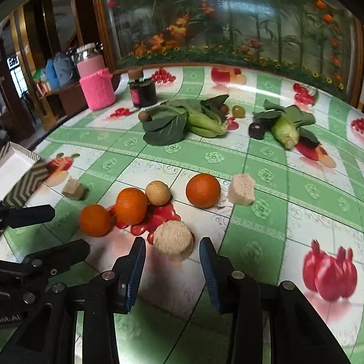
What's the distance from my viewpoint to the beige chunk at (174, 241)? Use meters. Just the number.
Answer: 0.120
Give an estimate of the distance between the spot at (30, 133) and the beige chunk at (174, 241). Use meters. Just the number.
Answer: 3.934
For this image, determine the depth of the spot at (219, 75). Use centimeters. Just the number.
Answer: 37.1
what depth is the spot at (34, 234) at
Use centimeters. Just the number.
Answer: 14.4
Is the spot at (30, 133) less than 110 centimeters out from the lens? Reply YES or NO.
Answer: NO
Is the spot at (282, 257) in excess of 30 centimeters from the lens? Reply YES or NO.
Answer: NO
